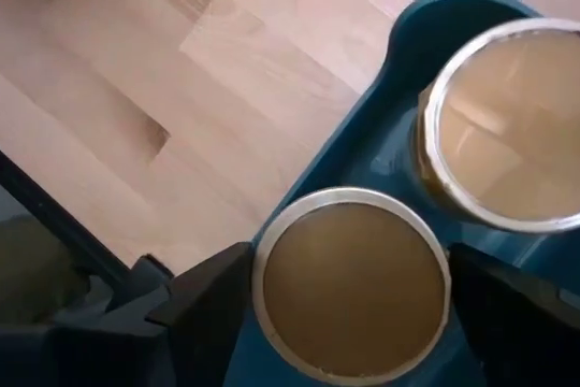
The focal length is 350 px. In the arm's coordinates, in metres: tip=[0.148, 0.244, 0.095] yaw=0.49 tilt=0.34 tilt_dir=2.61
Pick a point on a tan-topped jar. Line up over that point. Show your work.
Tan-topped jar: at (352, 284)
Spot straight below the gripper: (350, 254)
Error right in the picture ≈ 0.002 m
Error up in the picture ≈ -0.005 m
Picture right, in the arm's axes = (cos(yaw), sin(yaw)) = (cos(0.49), sin(0.49)) = (0.882, 0.471)
Picture up, in the arm's axes = (-sin(yaw), cos(yaw)) = (-0.471, 0.882)
Move = error right × picture right + error up × picture up = 0.002 × (0.882, 0.471) + (-0.005) × (-0.471, 0.882) = (0.004, -0.003) m
Goal = tip + move = (0.148, 0.244) + (0.004, -0.003) = (0.152, 0.241) m
Length of the move = √(0.004² + (-0.003)²) = 0.005 m
Already lined up (within 0.02 m)? 0.005 < 0.02, so yes
